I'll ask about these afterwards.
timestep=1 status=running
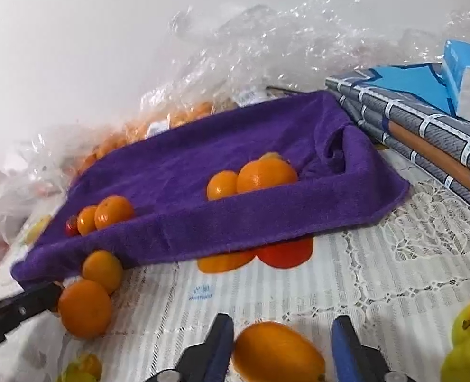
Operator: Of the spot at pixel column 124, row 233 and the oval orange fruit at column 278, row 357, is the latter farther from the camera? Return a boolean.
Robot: false
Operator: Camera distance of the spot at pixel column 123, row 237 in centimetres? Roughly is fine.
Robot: 21
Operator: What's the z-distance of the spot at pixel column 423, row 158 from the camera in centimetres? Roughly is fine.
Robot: 20
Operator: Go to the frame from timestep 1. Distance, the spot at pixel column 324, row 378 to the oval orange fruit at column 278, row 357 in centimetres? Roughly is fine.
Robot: 4
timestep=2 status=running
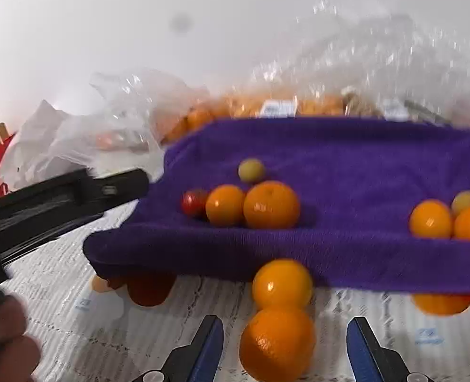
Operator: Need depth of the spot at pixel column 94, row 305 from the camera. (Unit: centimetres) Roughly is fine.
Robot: 20
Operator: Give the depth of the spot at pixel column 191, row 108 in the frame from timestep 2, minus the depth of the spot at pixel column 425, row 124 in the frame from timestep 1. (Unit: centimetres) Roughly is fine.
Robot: 25
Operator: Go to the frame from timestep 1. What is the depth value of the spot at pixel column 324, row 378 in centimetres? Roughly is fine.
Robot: 11
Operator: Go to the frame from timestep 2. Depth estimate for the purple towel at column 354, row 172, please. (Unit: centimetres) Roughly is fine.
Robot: 27
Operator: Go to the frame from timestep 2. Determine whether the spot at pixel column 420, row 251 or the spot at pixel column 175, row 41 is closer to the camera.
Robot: spot at pixel column 420, row 251
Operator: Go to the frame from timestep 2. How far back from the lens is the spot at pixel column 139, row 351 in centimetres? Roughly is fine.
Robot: 16
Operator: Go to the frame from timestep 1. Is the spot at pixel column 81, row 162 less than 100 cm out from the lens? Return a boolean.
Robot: true
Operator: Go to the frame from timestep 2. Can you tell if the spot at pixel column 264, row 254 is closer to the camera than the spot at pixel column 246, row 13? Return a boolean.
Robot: true
